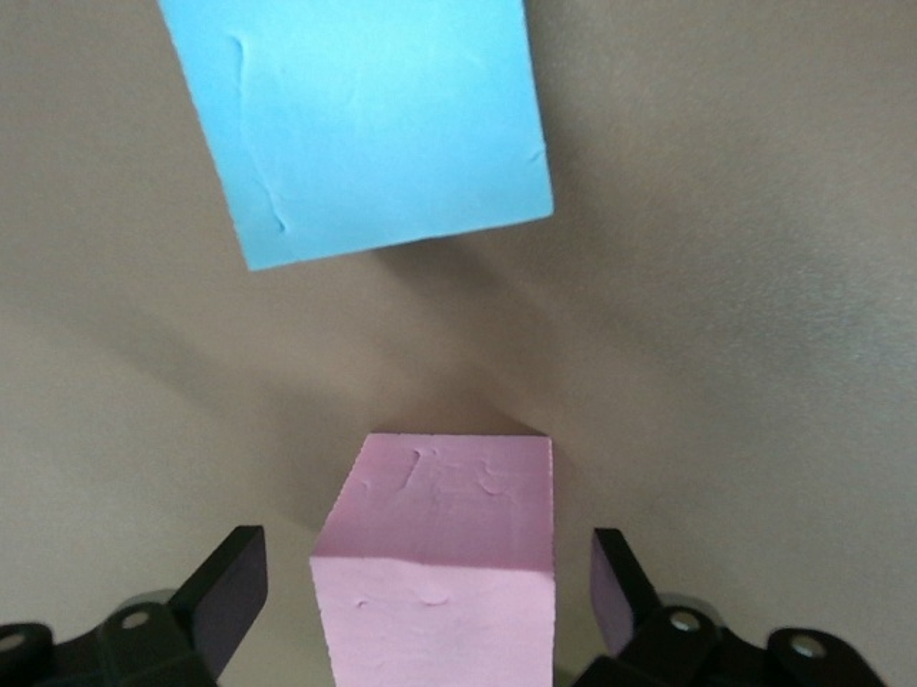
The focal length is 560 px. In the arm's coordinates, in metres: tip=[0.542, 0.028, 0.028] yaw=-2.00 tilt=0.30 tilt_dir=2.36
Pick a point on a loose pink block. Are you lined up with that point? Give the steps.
Loose pink block: pixel (444, 544)
Where the gripper would land: (428, 559)
Error right in the picture ≈ 0.008 m
Error up in the picture ≈ 0.019 m
Picture right, in the arm's axes = (cos(yaw), sin(yaw)) = (cos(-2.00), sin(-2.00)) = (-0.416, -0.909)
Picture up, in the arm's axes = (-sin(yaw), cos(yaw)) = (0.909, -0.416)
Move = error right × picture right + error up × picture up = 0.008 × (-0.416, -0.909) + 0.019 × (0.909, -0.416) = (0.014, -0.015) m
Goal = tip + move = (0.542, 0.028) + (0.014, -0.015) = (0.556, 0.013) m
Length of the move = √(0.014² + (-0.015)²) = 0.021 m
Lined up (within 0.02 m)? 0.021 ≥ 0.02, so no
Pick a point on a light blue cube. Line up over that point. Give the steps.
Light blue cube: pixel (371, 122)
Where the gripper would land: (428, 559)
Error right in the picture ≈ 0.000 m
Error up in the picture ≈ 0.120 m
Picture right, in the arm's axes = (cos(yaw), sin(yaw)) = (cos(-2.00), sin(-2.00)) = (-0.416, -0.909)
Picture up, in the arm's axes = (-sin(yaw), cos(yaw)) = (0.909, -0.416)
Move = error right × picture right + error up × picture up = 0.000 × (-0.416, -0.909) + 0.120 × (0.909, -0.416) = (0.109, -0.050) m
Goal = tip + move = (0.542, 0.028) + (0.109, -0.050) = (0.651, -0.022) m
Length of the move = √(0.109² + (-0.050)²) = 0.120 m
Lined up before the move (within 0.02 m)? 0.120 ≥ 0.02, so no
